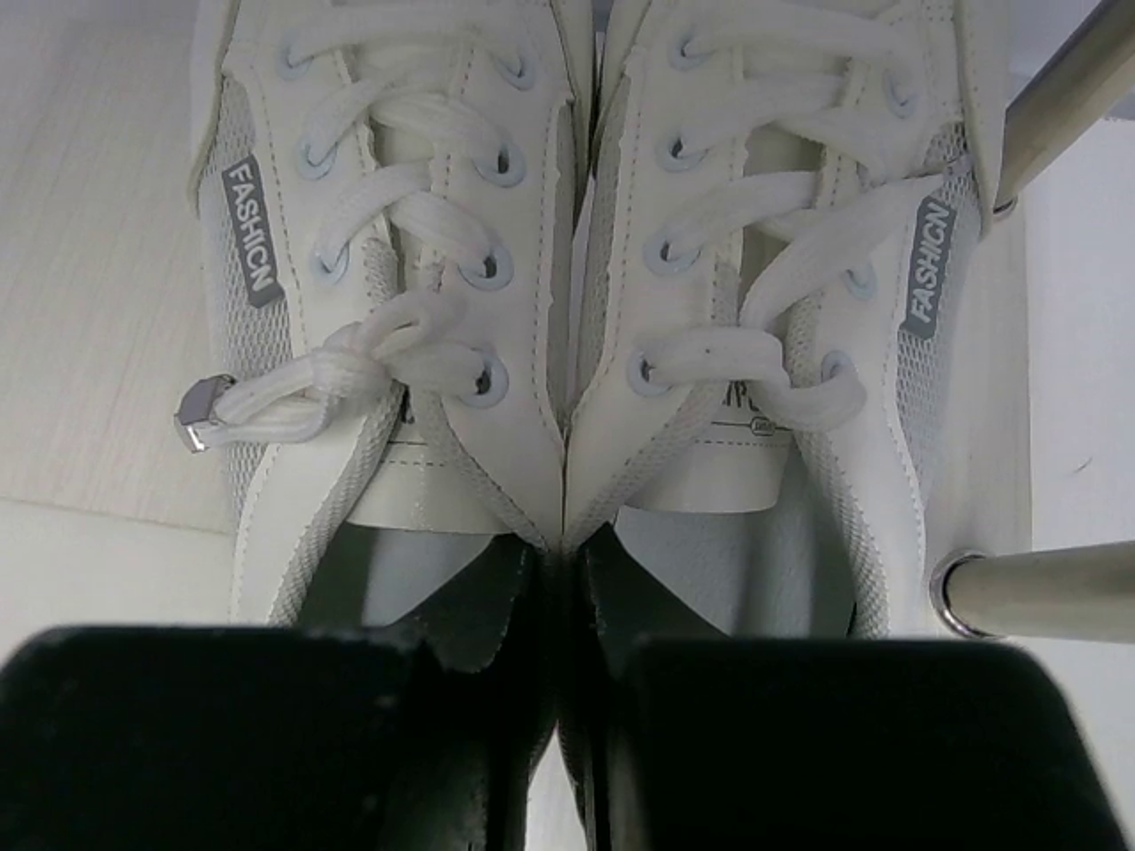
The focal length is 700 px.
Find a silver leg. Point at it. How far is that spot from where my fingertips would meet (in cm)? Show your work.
Where the fingertips would meet: pixel (557, 508), depth ≈ 14.9 cm
Silver leg: pixel (1089, 71), depth ≈ 20.7 cm
Forward = object depth - fingertip depth = 20.7 - 14.9 = 5.8 cm
Right of the fingertips ≈ 15.9 cm
Down from the fingertips ≈ -12.4 cm
Total distance = √(forward² + right² + down²) = √(5.8² + 15.9² + (-12.4)²) = 21.0 cm
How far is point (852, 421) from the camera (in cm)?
11.8
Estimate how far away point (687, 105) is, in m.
0.12
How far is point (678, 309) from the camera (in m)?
0.12
